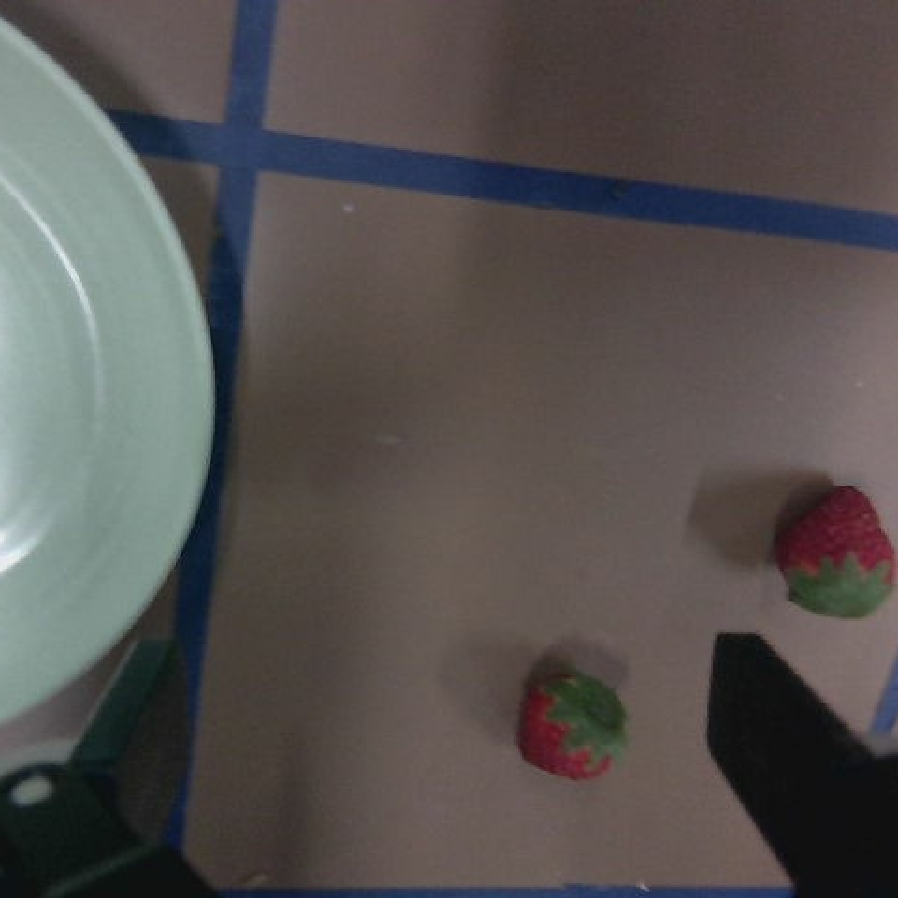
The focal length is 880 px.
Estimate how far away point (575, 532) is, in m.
0.262
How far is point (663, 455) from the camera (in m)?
0.258
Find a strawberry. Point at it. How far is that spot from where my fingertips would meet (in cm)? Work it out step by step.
Where the fingertips would meet: pixel (444, 658), depth: about 15.9 cm
Strawberry: pixel (835, 556), depth: about 25.4 cm
Forward = object depth - fingertip depth = 25.4 - 15.9 = 9.5 cm
Right of the fingertips: about 12.1 cm
Down from the fingertips: about -0.6 cm
Distance = sqrt(forward^2 + right^2 + down^2) = sqrt(9.5^2 + 12.1^2 + (-0.6)^2) = 15.4 cm
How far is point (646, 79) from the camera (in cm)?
22.5
